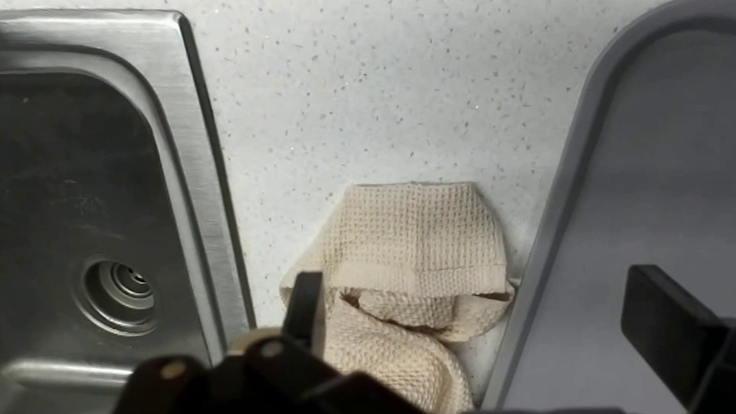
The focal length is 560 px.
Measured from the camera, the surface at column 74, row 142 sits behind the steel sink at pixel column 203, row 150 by 16.9 centimeters.
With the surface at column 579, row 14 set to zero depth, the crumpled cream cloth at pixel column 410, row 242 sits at 5.1 centimeters.
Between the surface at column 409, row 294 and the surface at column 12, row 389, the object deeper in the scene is the surface at column 12, row 389.
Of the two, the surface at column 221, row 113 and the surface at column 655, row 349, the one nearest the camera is the surface at column 655, row 349.
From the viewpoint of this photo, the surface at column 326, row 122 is 36.6 centimeters away.
